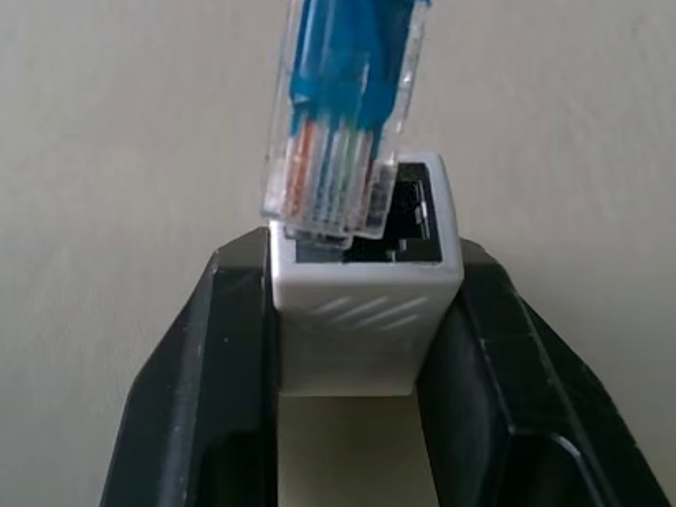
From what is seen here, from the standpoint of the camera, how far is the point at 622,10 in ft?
0.505

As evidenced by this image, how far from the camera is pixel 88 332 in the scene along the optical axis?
99 mm

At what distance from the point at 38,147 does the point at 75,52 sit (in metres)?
0.025

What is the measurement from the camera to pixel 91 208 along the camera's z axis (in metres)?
0.109

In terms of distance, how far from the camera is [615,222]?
0.407ft

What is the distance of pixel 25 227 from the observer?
106 millimetres

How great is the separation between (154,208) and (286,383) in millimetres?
43

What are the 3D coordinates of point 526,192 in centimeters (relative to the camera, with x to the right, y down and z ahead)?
(3.5, -1.2, 12.4)

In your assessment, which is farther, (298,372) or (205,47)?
(205,47)

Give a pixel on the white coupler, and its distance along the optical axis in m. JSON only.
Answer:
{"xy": [364, 284], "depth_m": 0.071}

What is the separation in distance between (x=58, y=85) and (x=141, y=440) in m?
0.086

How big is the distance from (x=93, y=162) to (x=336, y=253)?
62 mm

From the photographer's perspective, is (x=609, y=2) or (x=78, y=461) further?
(x=609, y=2)

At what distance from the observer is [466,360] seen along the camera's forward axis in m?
0.070

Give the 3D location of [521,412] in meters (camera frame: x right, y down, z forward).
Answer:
(0.017, 0.015, 0.064)

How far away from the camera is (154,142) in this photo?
117 mm

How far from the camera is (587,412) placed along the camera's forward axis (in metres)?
0.065

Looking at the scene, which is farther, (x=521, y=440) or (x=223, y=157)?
(x=223, y=157)
